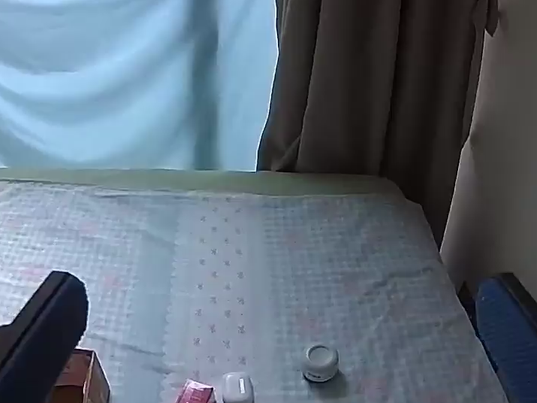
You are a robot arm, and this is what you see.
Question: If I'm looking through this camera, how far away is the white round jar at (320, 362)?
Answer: 620 mm

